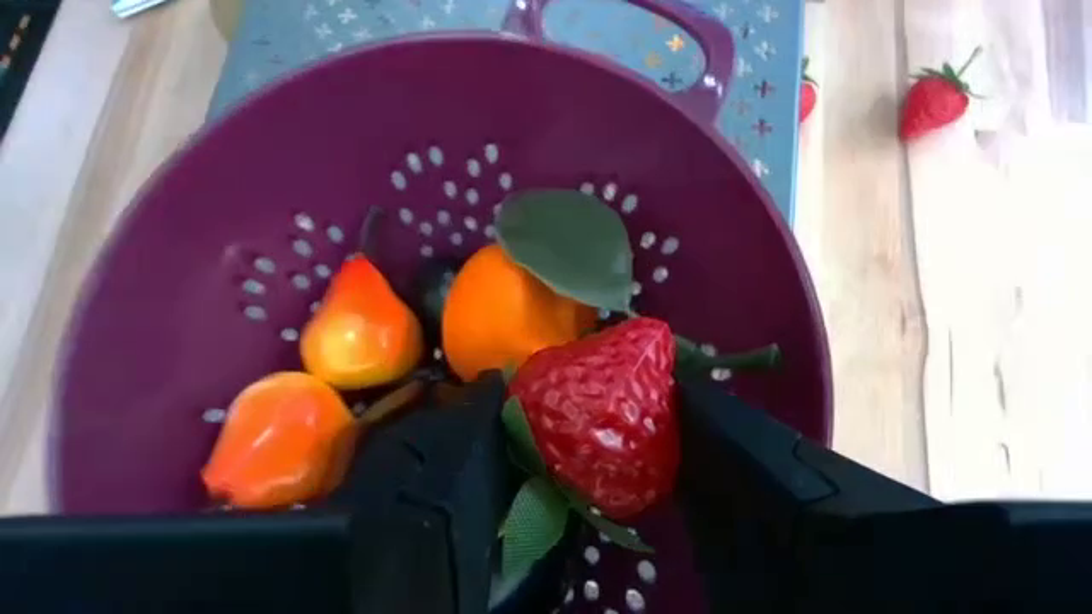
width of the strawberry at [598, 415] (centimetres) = 2.5
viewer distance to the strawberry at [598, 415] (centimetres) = 9.0
